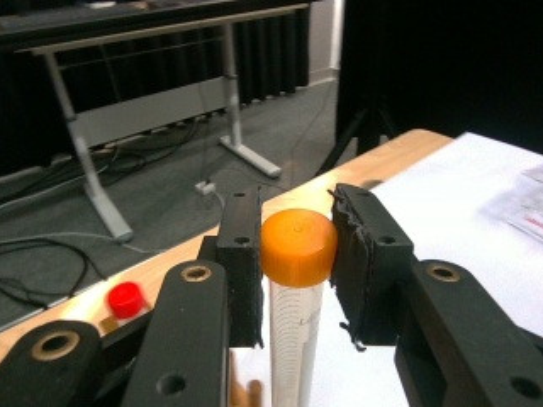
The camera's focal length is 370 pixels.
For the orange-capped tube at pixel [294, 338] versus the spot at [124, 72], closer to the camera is the orange-capped tube at pixel [294, 338].
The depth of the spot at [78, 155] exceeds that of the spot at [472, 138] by 2.8 feet.
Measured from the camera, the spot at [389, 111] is 5.1 feet away.
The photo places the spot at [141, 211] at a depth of 5.2 feet.
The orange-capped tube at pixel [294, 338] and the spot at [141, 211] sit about 5.2 feet from each other.
